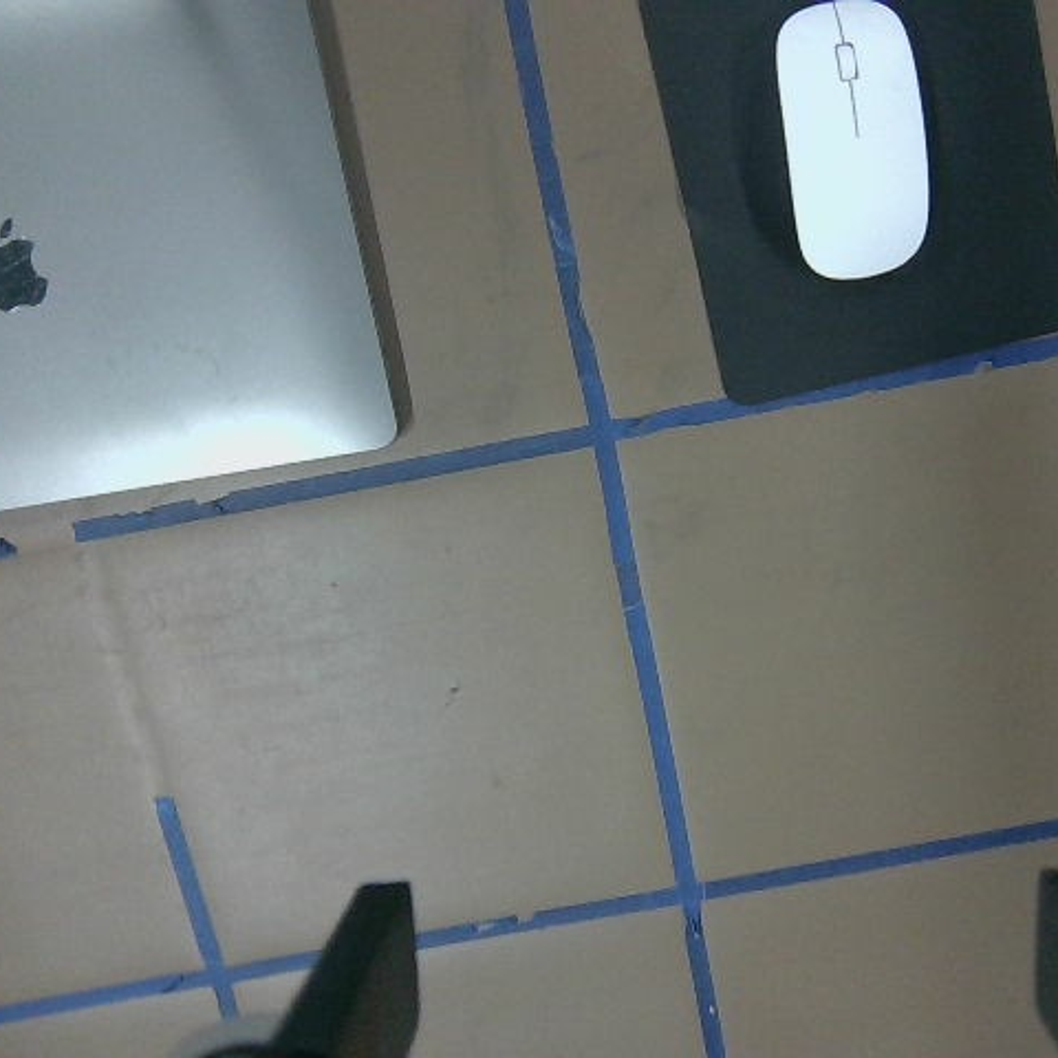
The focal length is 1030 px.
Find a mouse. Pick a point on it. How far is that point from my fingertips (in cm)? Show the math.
Where the fingertips would meet: pixel (719, 898), depth ≈ 16.0 cm
Mouse: pixel (847, 76), depth ≈ 42.0 cm
Forward = object depth − fingertip depth = 42.0 − 16.0 = 26.0 cm
Right of the fingertips ≈ 7.2 cm
Down from the fingertips ≈ -24.3 cm
Straight-line distance = √(forward² + right² + down²) = √(26.0² + 7.2² + (-24.3)²) = 36.3 cm
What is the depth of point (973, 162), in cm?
44.9
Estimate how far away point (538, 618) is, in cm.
49.0
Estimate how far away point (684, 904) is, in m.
0.523
